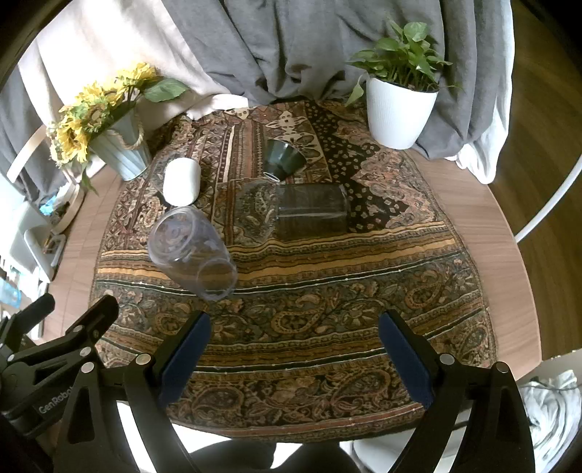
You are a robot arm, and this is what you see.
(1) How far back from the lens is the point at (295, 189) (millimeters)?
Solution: 287 mm.
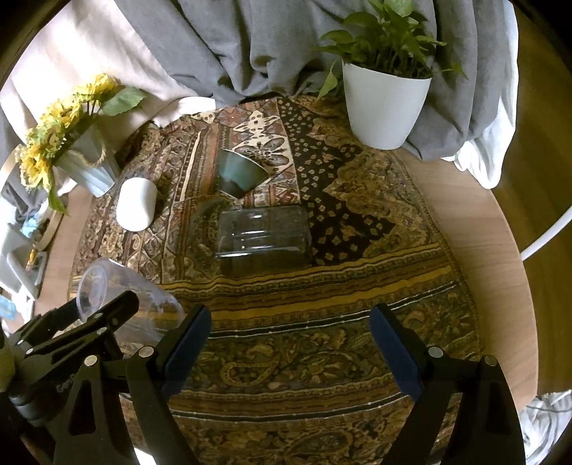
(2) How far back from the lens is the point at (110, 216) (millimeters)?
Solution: 336 mm.
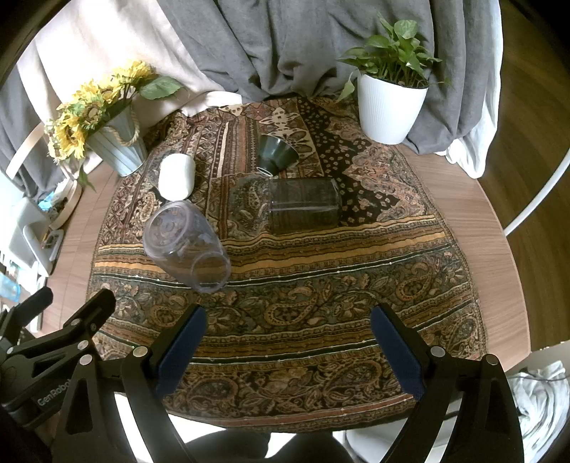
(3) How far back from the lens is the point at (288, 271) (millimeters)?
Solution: 283 mm.
